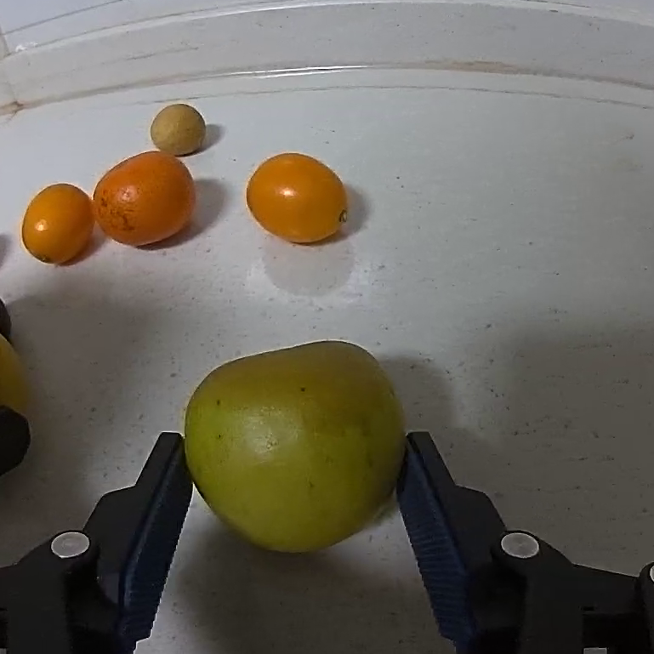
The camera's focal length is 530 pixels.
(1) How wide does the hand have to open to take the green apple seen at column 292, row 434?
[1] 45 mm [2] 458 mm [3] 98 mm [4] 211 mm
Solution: 1
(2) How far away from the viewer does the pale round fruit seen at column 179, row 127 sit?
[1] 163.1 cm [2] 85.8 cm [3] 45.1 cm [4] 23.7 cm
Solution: 4
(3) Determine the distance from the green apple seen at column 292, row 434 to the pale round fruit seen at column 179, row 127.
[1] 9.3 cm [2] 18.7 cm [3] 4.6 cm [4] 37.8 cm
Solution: 2
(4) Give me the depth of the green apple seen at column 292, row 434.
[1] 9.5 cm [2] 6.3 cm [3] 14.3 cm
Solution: 1
